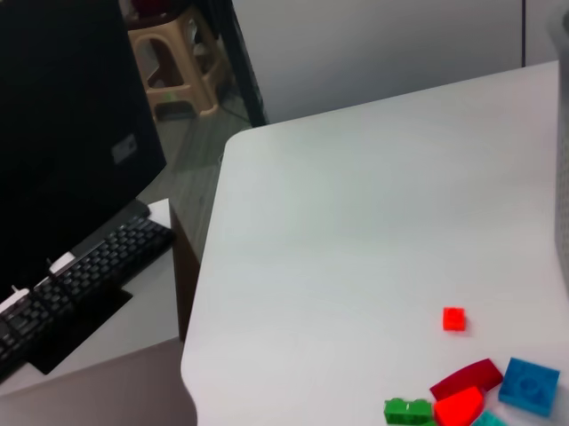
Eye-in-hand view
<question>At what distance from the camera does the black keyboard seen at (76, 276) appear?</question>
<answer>Roughly 878 mm.</answer>
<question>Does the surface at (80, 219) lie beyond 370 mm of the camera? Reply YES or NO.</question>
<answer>YES.</answer>
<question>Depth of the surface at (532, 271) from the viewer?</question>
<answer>Close to 437 mm.</answer>
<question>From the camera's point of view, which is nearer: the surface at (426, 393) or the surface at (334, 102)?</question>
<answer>The surface at (426, 393) sits closer.</answer>
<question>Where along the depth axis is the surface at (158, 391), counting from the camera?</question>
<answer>The depth is 822 mm.</answer>
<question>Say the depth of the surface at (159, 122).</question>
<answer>I'd estimate 2564 mm.</answer>
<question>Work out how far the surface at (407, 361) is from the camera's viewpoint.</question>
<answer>404 mm.</answer>
